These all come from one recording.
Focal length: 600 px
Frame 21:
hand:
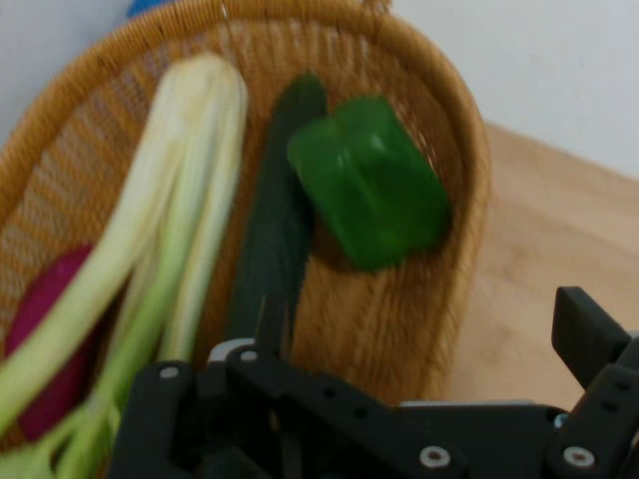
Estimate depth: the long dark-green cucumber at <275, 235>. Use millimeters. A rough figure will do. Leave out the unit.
318

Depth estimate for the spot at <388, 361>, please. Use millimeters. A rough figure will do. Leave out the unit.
310

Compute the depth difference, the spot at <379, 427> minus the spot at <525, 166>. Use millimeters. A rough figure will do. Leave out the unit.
-265

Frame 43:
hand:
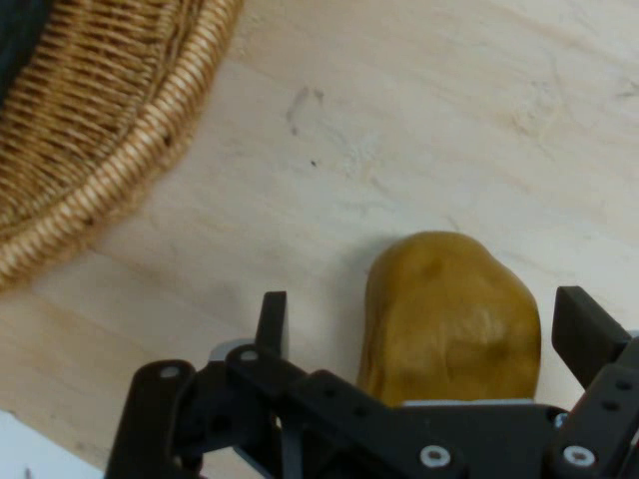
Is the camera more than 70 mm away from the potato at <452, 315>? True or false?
True

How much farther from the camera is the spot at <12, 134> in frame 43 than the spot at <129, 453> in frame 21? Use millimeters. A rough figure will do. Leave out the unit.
151

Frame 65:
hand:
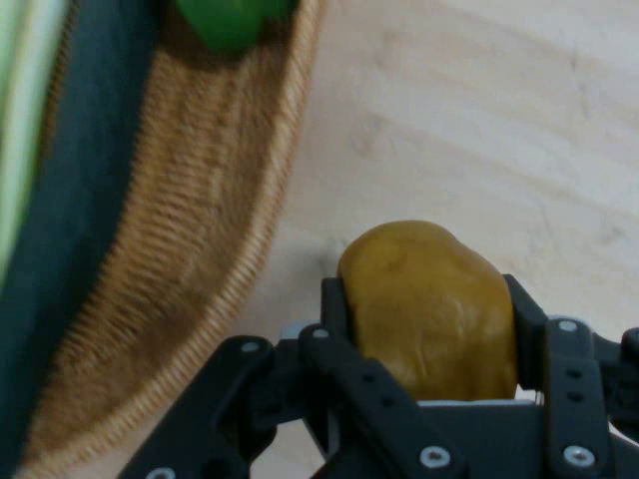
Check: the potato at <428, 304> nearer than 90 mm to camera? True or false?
False

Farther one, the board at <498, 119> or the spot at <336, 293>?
board at <498, 119>

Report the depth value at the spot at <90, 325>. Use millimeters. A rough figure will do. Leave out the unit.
297

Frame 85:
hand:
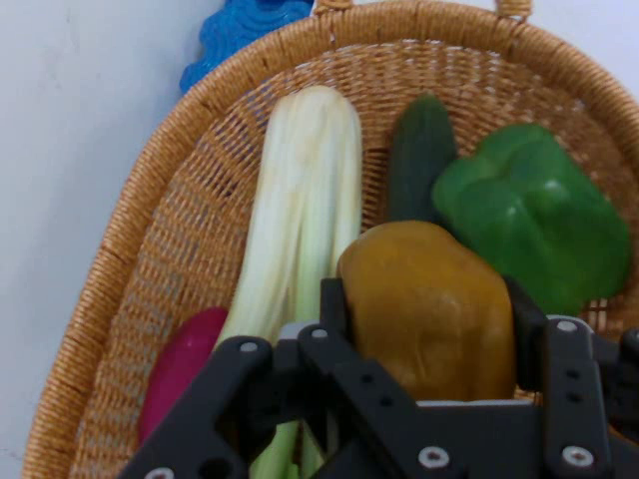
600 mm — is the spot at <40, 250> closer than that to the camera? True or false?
True

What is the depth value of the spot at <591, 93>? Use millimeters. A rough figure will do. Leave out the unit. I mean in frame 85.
290

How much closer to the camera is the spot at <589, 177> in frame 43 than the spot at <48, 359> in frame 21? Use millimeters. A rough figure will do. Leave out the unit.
39

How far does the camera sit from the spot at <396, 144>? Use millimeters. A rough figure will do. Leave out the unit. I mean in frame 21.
289

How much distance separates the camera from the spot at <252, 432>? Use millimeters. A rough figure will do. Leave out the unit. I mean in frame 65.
138

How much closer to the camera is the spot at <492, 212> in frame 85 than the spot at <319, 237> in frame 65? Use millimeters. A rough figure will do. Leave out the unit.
65

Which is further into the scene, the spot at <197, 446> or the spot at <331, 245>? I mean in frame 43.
spot at <331, 245>

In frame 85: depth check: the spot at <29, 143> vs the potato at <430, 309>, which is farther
spot at <29, 143>

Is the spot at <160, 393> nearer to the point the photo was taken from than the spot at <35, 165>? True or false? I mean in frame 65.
True

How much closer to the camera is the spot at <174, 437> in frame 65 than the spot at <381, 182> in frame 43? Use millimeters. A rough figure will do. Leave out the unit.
149

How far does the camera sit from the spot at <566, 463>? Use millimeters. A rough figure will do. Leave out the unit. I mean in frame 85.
93

